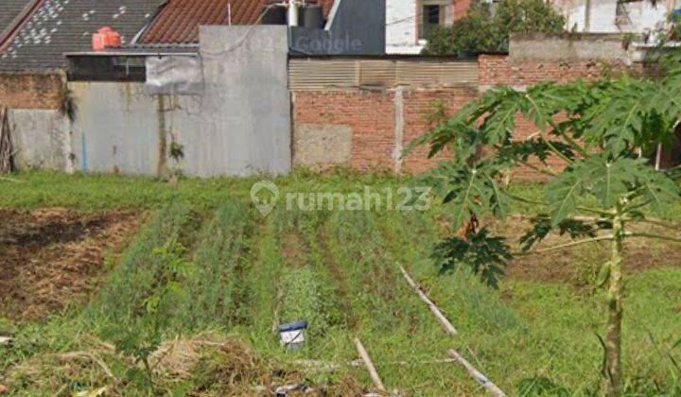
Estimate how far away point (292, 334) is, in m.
6.078
